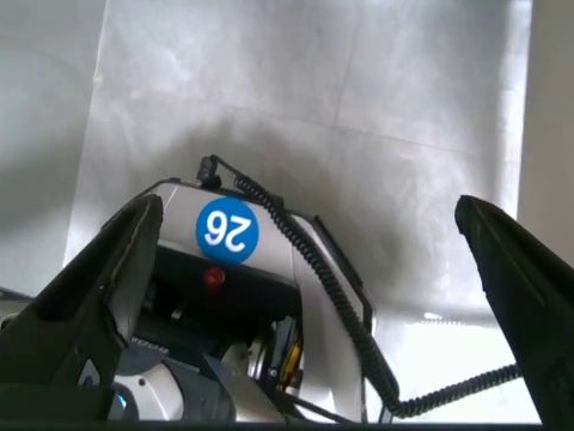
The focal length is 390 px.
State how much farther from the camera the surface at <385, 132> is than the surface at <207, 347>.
Roughly 12.0 inches.
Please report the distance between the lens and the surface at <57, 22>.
Roughly 30.0 inches.
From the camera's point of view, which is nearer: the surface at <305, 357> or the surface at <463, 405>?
The surface at <305, 357>.
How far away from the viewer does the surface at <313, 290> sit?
Roughly 21.1 inches.
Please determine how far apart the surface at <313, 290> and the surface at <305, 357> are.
Roughly 3.8 inches.
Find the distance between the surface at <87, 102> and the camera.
Roughly 34.9 inches.
